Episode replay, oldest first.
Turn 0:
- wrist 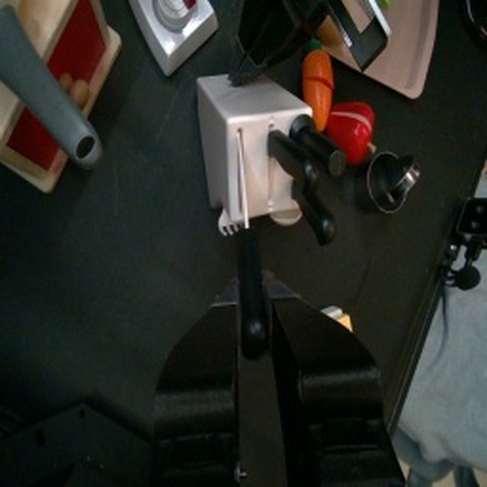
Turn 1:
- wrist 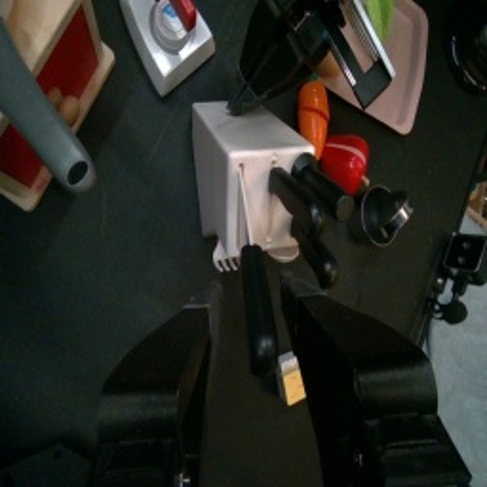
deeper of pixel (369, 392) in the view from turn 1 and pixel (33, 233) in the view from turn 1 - Pixel (33, 233) in the view from turn 1.
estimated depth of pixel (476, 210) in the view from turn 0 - 404 mm.
